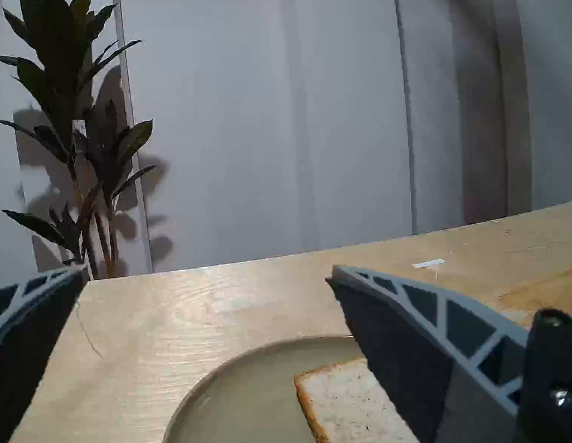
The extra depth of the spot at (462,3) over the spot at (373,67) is 0.3 meters.
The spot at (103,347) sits 0.3 meters from the camera.
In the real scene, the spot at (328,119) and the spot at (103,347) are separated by 1.5 meters, point to point.
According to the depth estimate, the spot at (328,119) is 1.7 meters from the camera.
